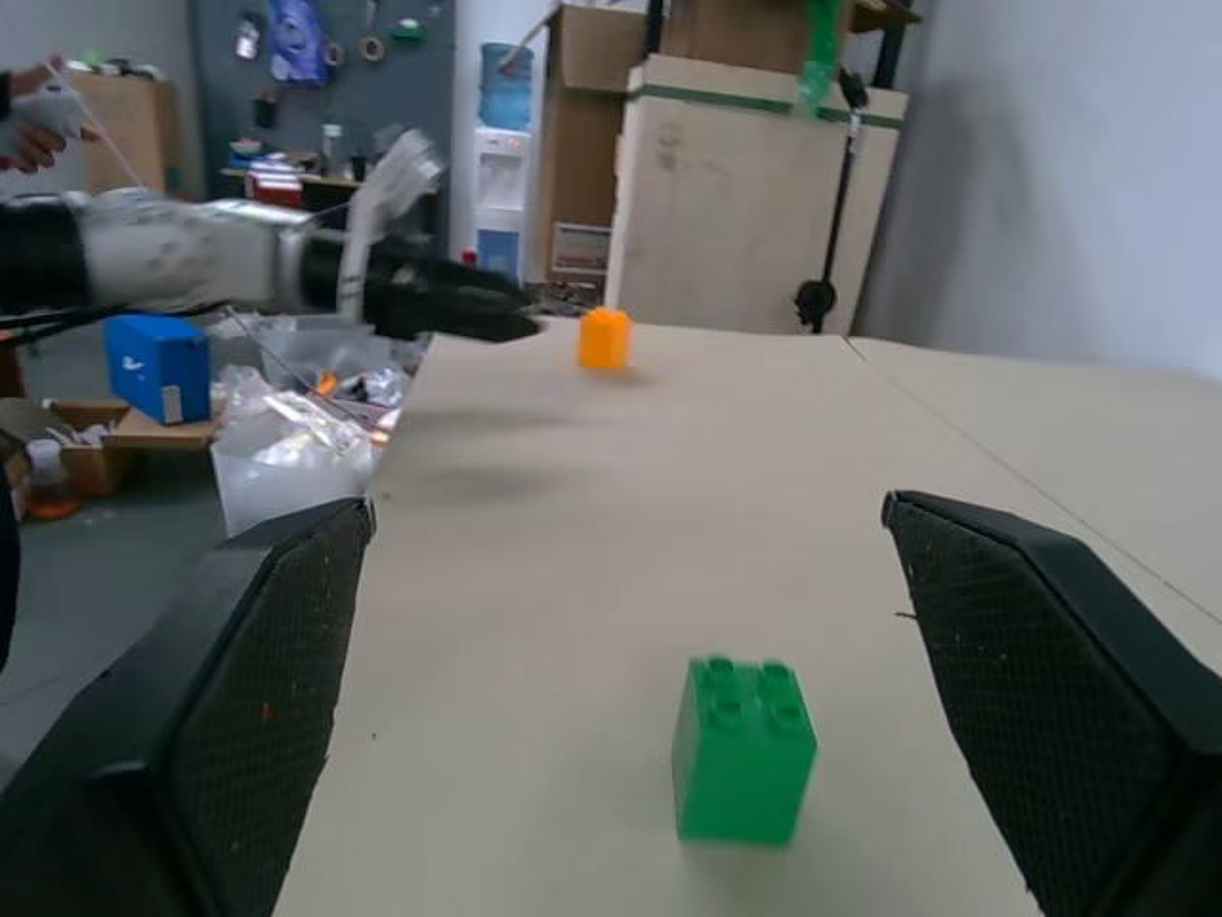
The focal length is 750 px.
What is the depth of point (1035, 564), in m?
0.073
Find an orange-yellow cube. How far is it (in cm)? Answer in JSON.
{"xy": [604, 325], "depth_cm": 59.0}
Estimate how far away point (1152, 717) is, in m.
0.058
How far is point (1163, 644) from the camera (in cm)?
6.4
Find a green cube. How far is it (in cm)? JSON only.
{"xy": [745, 749], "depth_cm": 19.3}
